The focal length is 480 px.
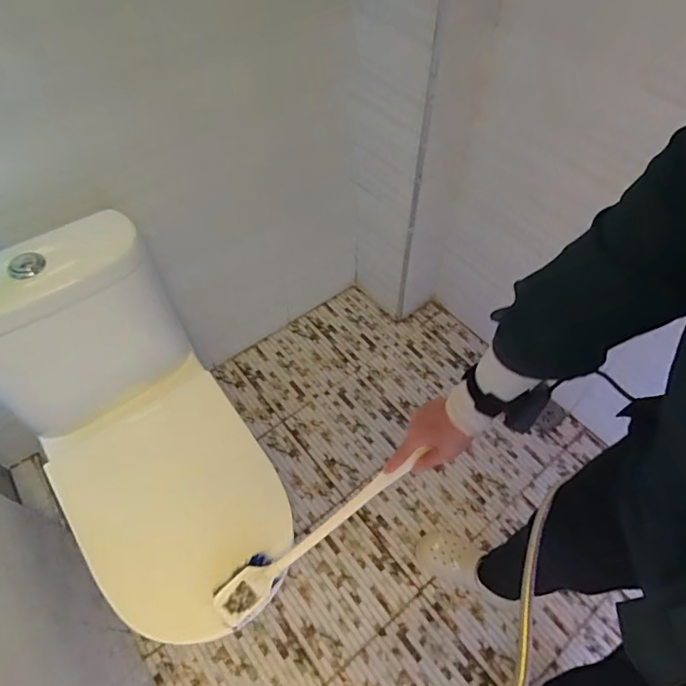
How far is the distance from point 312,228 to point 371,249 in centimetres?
21.1

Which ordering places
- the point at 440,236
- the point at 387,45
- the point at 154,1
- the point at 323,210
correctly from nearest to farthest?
the point at 154,1 → the point at 387,45 → the point at 323,210 → the point at 440,236

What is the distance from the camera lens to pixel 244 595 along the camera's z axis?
0.750 m

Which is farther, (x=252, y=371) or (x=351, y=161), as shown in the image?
(x=252, y=371)

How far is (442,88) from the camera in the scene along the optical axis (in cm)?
103.7

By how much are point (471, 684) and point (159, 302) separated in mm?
1051

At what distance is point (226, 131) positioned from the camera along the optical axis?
103.9 cm

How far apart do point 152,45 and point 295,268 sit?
807 millimetres

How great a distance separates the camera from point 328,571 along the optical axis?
1185 millimetres

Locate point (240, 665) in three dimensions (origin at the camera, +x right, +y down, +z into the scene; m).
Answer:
(-0.230, 0.721, 1.066)

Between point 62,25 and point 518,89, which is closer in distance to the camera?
point 62,25

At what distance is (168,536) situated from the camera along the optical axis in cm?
88.4

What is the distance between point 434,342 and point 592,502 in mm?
945

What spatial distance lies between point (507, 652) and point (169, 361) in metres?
0.989

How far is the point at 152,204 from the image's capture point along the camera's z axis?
3.515 ft

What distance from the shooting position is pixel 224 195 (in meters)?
1.166

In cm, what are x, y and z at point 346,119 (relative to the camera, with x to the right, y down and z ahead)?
(0.7, -50.6, 108.3)

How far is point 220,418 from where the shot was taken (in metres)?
1.022

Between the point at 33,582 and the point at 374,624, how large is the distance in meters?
0.722

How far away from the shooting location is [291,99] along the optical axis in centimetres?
105.5

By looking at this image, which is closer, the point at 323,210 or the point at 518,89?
the point at 518,89

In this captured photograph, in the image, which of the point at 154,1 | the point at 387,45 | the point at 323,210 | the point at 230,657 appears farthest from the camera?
the point at 323,210

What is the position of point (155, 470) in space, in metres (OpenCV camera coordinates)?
(-0.367, 0.250, 0.934)
